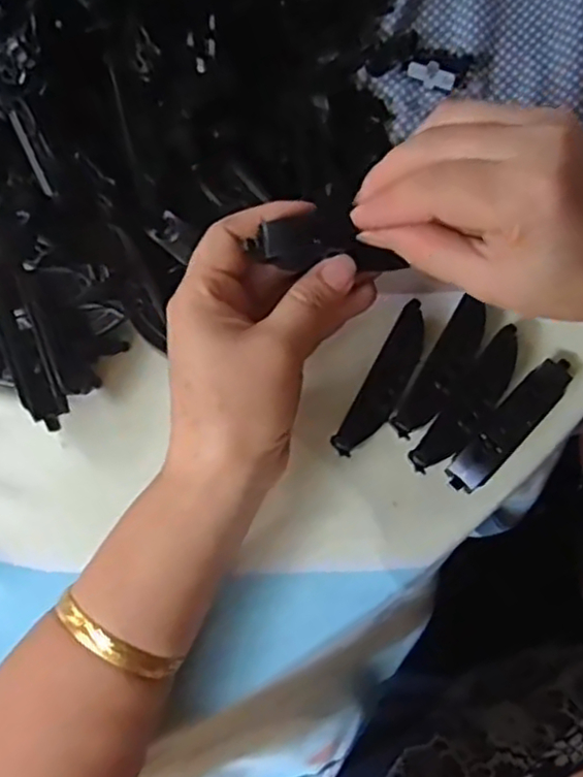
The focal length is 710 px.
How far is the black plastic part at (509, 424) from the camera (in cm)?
32.9
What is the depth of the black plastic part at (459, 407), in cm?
33.2
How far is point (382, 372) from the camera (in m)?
0.331
